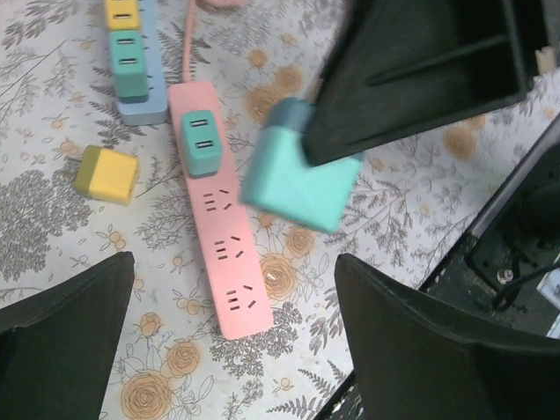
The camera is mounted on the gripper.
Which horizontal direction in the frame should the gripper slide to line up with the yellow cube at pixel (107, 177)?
Left
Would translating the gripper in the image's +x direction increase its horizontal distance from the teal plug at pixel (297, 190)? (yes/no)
No
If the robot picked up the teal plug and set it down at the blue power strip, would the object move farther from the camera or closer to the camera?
Farther
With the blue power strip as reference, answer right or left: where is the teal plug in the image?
Right
